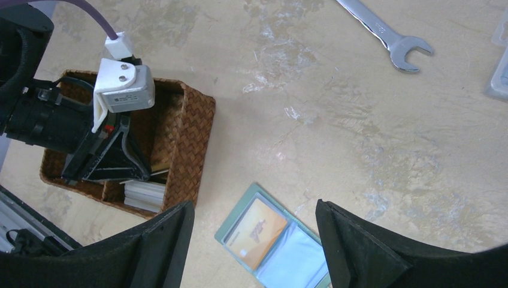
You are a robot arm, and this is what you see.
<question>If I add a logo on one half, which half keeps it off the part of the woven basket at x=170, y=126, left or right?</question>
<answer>right</answer>
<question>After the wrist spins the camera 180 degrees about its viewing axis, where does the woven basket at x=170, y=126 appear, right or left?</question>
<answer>right</answer>
